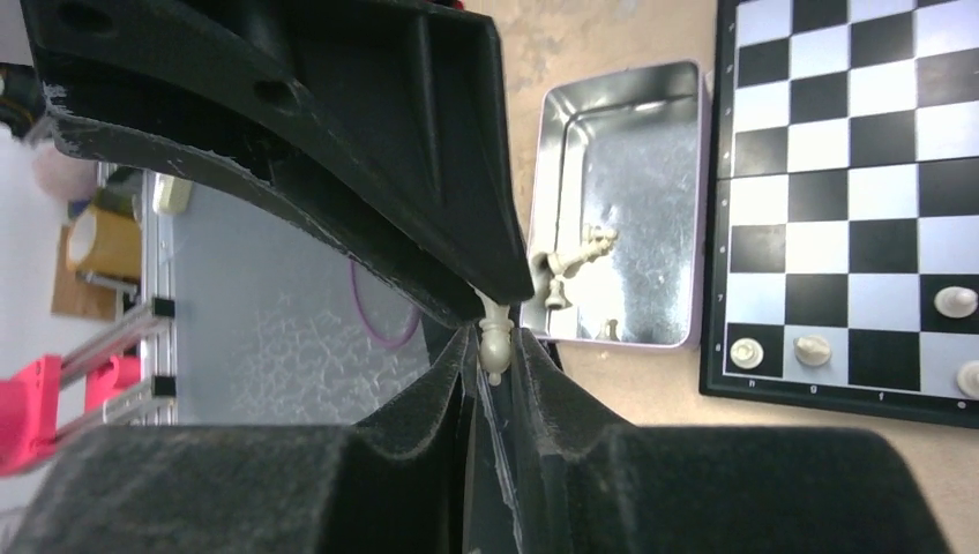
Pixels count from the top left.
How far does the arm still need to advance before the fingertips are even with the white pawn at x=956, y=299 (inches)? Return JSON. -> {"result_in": 2.8}
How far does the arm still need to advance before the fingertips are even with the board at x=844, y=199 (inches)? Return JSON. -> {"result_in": 5.5}
